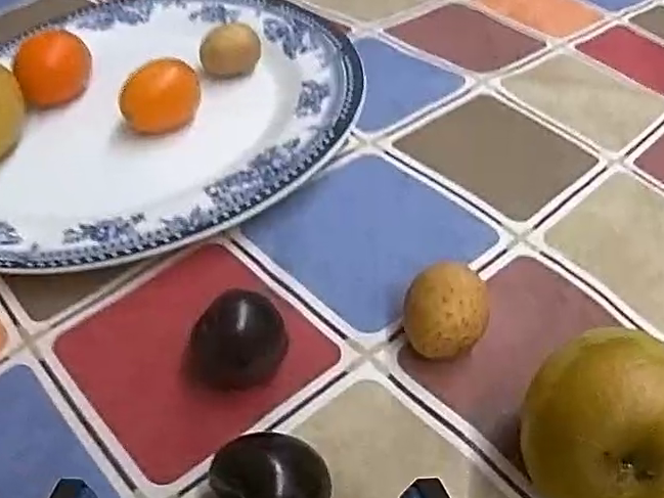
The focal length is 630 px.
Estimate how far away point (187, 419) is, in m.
0.178
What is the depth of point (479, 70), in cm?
27.6
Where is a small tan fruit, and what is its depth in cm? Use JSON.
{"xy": [445, 307], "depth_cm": 16.7}
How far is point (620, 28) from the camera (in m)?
0.306
